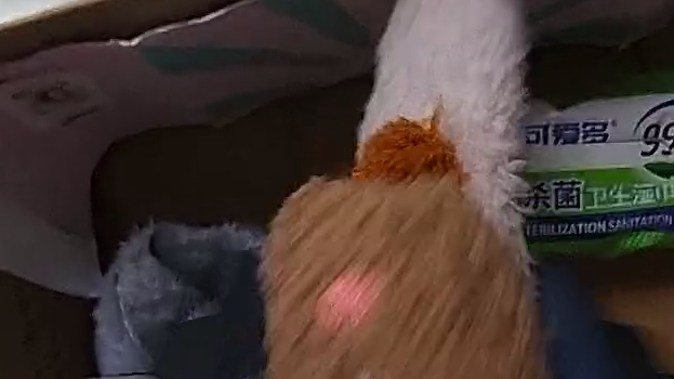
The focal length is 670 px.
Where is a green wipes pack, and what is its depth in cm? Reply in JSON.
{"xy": [635, 171], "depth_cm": 19.1}
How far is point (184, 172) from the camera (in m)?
0.207
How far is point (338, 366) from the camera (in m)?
0.074
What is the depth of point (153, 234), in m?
0.171
